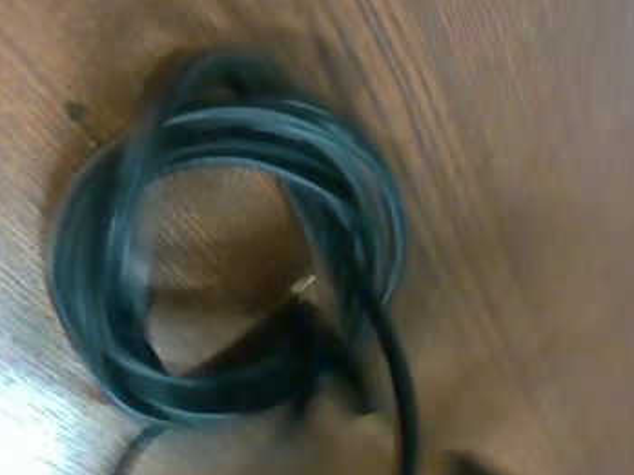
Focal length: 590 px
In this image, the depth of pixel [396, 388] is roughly 281 mm.
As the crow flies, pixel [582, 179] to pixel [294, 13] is 181 mm.
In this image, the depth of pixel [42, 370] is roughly 182 mm.
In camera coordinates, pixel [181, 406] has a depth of 209 mm.
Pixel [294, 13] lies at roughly 189 mm from the camera.
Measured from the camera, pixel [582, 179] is 306 mm away.
